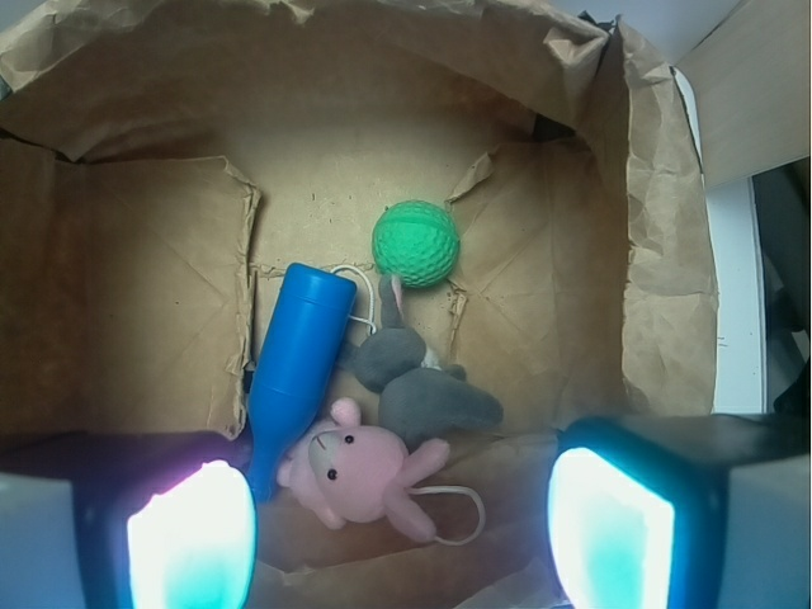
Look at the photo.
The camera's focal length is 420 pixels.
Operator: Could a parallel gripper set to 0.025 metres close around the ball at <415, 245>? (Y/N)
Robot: N
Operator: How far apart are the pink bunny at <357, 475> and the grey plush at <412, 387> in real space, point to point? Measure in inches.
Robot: Around 1.7 inches, point to point.
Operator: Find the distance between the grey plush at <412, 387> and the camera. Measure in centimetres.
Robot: It's 18.0 centimetres away.
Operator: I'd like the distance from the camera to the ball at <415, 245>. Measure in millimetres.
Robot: It's about 190 millimetres away.
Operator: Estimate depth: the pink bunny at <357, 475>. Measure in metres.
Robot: I'd say 0.166 metres.
